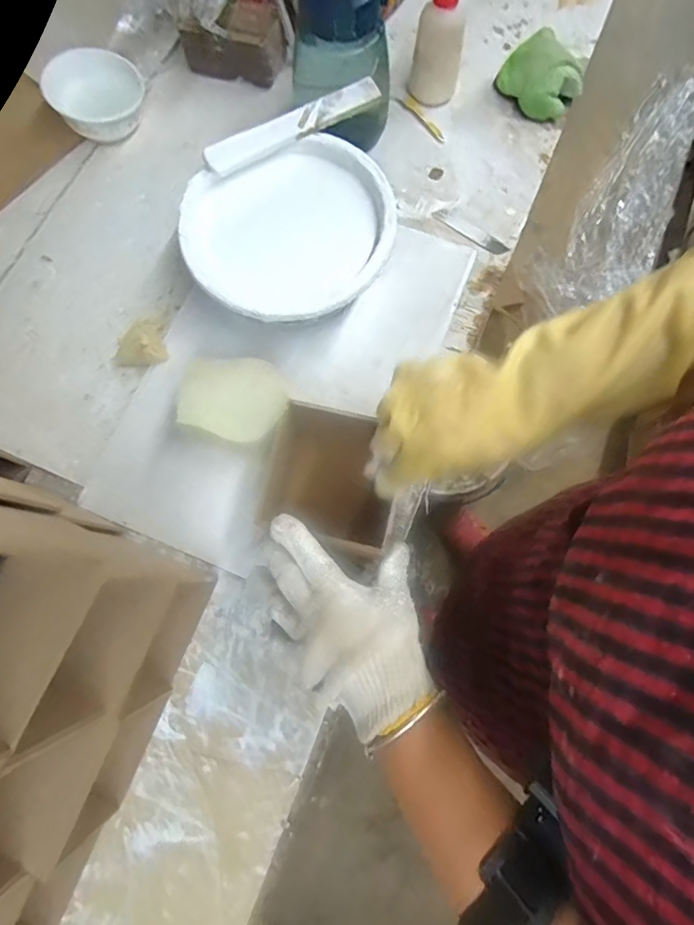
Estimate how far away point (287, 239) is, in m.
0.49
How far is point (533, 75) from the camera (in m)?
0.60
